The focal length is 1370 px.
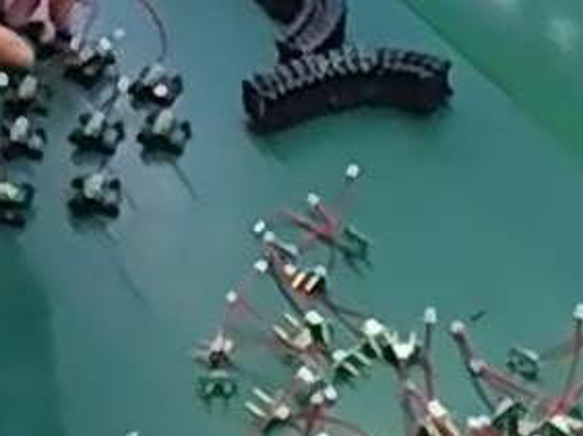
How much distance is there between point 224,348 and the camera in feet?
1.800

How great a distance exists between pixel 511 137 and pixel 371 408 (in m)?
0.207

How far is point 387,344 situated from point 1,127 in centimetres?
24.3

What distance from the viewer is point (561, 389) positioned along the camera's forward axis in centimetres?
51.7

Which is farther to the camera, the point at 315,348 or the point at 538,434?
the point at 315,348

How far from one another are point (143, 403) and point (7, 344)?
0.237 ft

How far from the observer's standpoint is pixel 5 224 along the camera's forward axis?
628mm

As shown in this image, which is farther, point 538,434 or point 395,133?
point 395,133

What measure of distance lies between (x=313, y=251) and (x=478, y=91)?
0.459 feet

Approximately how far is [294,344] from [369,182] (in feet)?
0.506

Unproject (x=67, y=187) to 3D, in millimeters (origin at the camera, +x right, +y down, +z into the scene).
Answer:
(-106, -15, 648)

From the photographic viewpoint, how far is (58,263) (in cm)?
60.9

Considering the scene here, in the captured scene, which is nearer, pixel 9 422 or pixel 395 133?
pixel 9 422

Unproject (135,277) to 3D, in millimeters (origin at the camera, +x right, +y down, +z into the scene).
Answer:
(-69, 26, 603)

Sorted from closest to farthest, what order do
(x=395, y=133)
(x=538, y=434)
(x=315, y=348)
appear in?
1. (x=538, y=434)
2. (x=315, y=348)
3. (x=395, y=133)

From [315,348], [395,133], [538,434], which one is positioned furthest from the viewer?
[395,133]

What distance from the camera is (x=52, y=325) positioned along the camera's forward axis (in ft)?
1.877

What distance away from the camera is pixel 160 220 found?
2.120 feet

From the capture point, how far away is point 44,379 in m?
0.546

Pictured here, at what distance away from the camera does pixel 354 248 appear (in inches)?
23.86

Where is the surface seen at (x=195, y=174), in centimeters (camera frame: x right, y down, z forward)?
(-4.7, -2.1, 67.3)

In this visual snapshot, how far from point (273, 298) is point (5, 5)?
31.4 cm

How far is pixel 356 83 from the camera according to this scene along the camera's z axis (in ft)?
2.231
